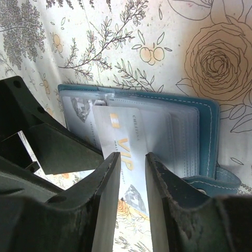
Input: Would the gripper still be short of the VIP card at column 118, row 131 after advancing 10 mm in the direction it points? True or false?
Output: true
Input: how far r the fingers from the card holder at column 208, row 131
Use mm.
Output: The distance separating the card holder at column 208, row 131 from the fingertips is 51 mm.
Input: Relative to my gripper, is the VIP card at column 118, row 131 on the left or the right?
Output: The side of the gripper that the VIP card at column 118, row 131 is on is the left.
